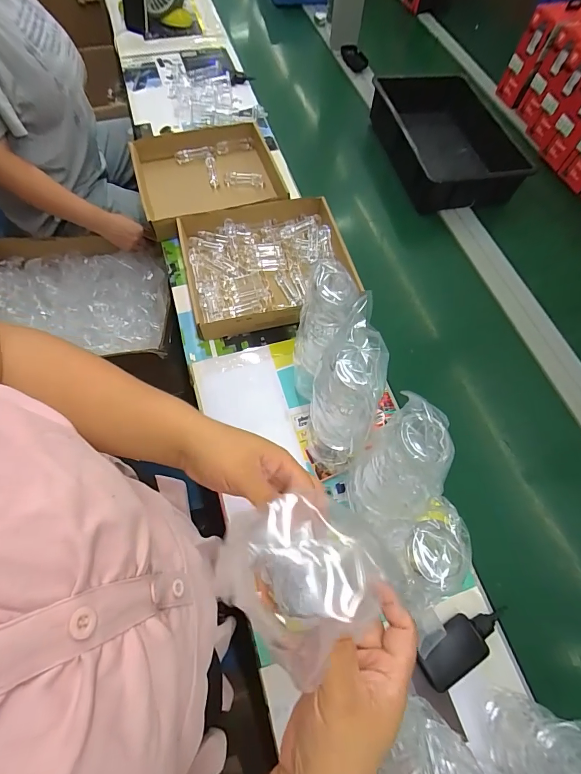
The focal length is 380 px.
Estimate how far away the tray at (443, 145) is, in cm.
95.7
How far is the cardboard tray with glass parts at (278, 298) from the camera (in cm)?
77.2
